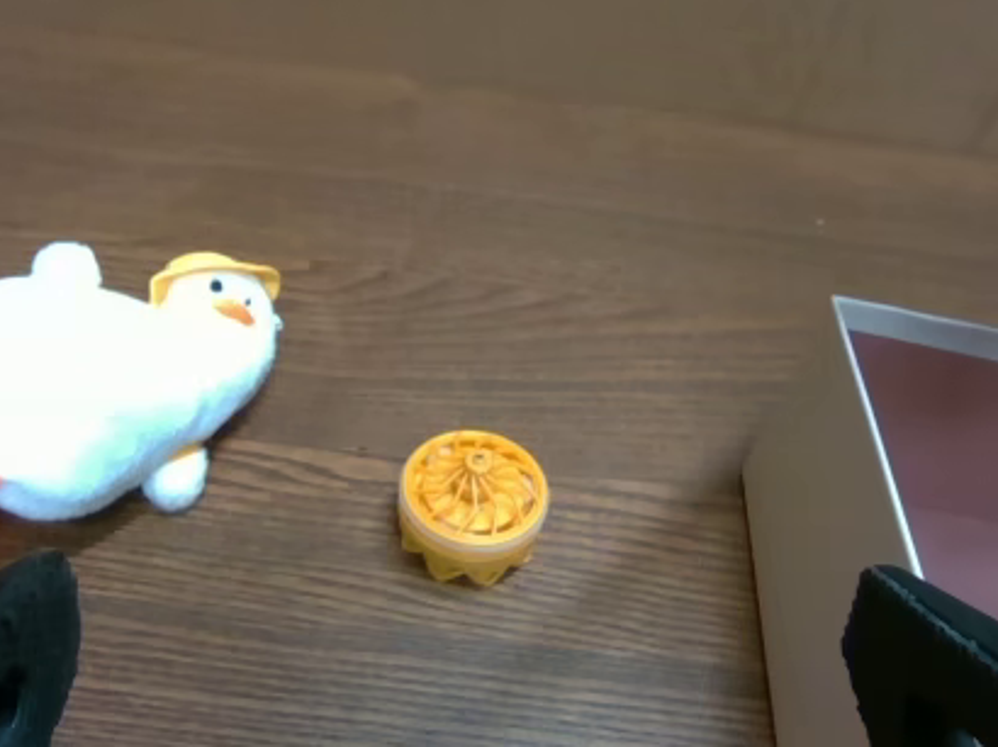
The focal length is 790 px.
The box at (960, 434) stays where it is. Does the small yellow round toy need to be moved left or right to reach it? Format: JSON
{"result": "right"}

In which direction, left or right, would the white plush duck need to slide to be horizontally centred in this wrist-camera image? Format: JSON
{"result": "right"}

